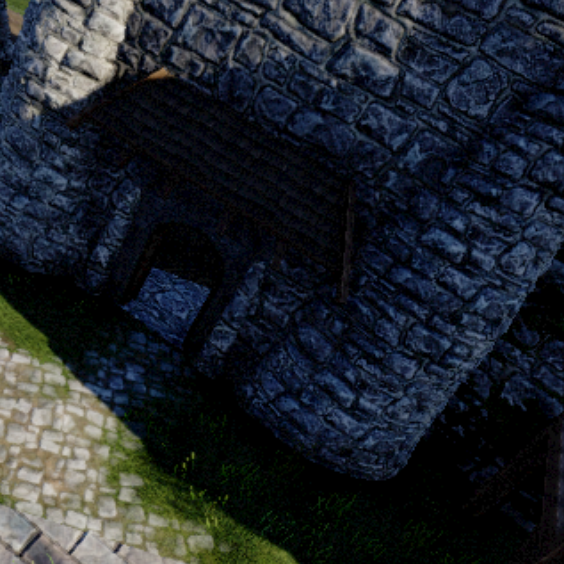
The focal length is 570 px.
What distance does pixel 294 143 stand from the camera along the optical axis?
10775mm

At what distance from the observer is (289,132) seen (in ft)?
35.2

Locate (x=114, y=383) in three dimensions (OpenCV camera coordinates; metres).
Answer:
(-3.34, 2.02, 10.86)

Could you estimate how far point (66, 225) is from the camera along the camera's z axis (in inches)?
484

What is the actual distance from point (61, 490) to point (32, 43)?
8576mm

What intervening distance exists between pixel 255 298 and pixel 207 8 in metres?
5.66

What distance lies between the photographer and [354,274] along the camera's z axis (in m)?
11.0

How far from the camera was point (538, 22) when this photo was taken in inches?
367

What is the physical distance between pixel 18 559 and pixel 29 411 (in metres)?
7.33

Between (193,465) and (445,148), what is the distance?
6837mm

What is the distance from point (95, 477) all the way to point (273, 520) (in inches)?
117

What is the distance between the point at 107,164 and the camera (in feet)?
39.0

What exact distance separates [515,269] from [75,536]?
874cm

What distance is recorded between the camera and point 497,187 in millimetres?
9853

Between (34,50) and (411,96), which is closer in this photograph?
(411,96)

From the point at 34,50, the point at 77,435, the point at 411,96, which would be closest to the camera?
the point at 77,435

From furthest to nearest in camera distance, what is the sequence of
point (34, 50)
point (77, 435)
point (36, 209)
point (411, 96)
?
1. point (36, 209)
2. point (34, 50)
3. point (411, 96)
4. point (77, 435)

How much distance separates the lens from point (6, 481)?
318 inches

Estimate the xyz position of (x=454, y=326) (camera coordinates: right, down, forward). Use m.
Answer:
(2.80, 0.76, 10.40)

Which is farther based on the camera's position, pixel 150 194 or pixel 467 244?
pixel 150 194

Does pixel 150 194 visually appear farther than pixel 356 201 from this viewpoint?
Yes

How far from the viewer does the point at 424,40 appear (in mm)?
9734

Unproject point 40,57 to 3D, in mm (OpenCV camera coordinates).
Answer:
(-4900, -4539, 10805)
